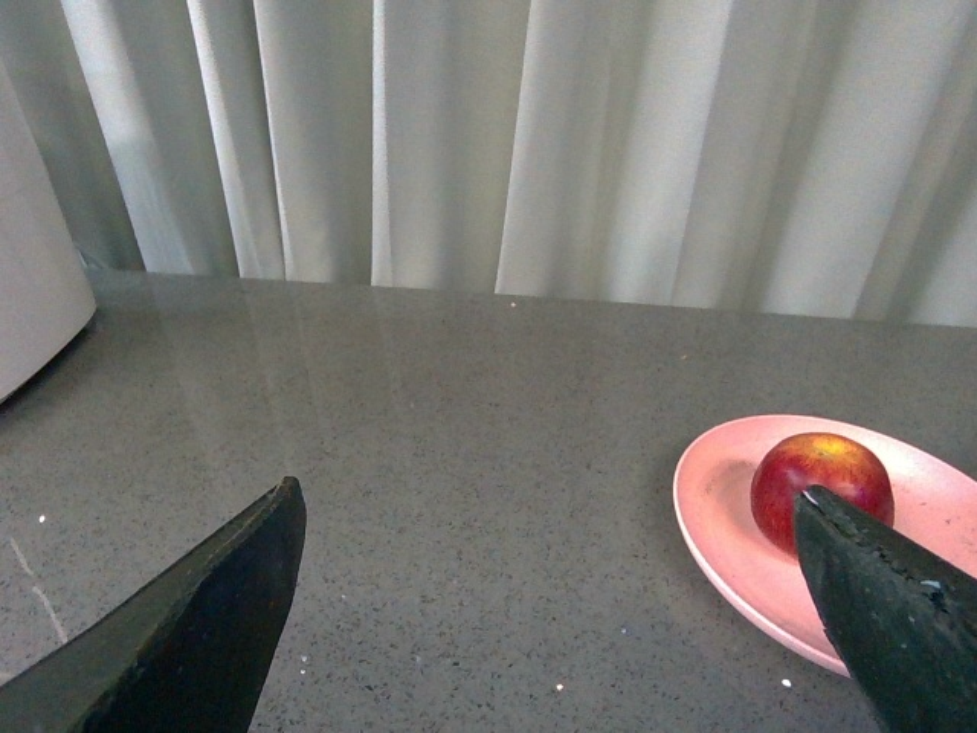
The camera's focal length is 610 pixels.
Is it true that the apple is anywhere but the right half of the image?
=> no
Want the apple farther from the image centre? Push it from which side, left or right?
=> left
